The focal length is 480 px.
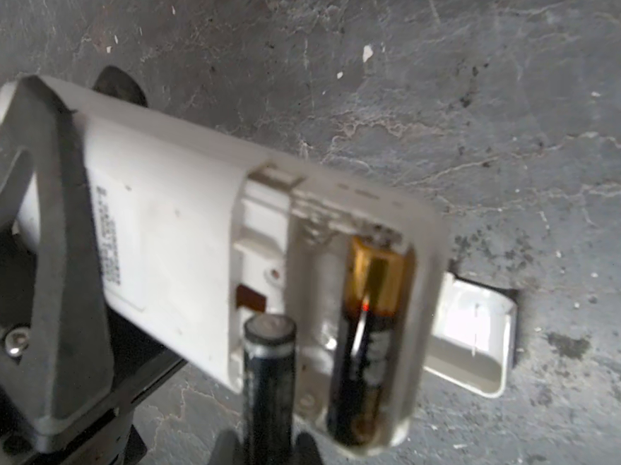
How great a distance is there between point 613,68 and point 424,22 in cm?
6.2

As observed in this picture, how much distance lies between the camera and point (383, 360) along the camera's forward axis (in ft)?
0.290

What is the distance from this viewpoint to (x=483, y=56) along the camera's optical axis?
0.165m

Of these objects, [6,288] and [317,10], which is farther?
[317,10]

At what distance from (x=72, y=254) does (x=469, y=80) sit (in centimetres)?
14.0

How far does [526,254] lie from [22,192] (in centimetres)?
16.7

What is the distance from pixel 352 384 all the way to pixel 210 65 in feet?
0.690

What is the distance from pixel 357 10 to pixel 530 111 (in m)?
0.076

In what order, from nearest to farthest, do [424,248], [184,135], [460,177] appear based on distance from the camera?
[424,248]
[184,135]
[460,177]

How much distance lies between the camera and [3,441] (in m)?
0.132

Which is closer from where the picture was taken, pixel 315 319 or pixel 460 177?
pixel 315 319

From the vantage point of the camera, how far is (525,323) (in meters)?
0.190

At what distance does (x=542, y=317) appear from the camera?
185 millimetres

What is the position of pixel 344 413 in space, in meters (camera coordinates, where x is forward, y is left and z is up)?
(0.095, -0.006, -0.032)

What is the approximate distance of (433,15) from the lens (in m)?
0.170

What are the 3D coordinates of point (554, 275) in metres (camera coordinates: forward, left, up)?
(0.177, -0.085, -0.013)

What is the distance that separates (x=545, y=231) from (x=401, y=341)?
110mm

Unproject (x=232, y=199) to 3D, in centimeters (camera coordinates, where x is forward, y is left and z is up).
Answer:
(8.9, 1.5, 0.6)

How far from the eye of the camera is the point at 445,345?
21.4cm

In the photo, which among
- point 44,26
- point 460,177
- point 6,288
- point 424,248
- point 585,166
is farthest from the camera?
point 44,26

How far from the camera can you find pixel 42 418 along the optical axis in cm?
12.0

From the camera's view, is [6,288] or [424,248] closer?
[424,248]

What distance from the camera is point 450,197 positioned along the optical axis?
0.628 feet
